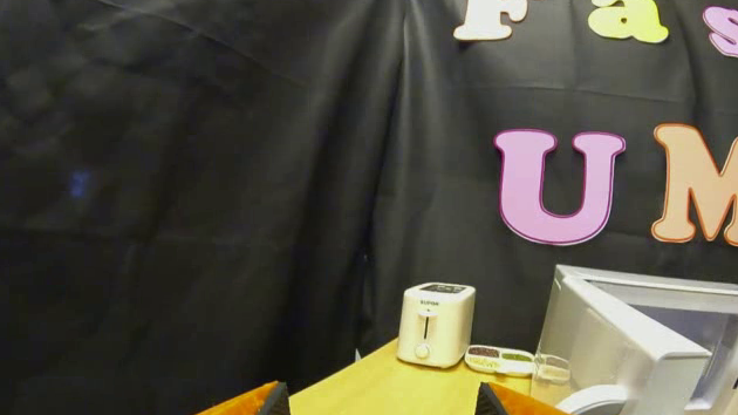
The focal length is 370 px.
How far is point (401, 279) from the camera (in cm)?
94.7
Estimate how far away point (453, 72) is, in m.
0.959
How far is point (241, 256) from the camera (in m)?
0.610
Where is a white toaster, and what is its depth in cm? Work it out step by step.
Pixel: (438, 303)
Edges: (401, 320), (470, 328)
Size in the image = √((470 − 401)² + (328 − 320)²) = 69 px
Real size ≈ 13.2 cm
Depth = focal length × real size / size in the image = 370 × 13.2 / 69 = 70.8 cm
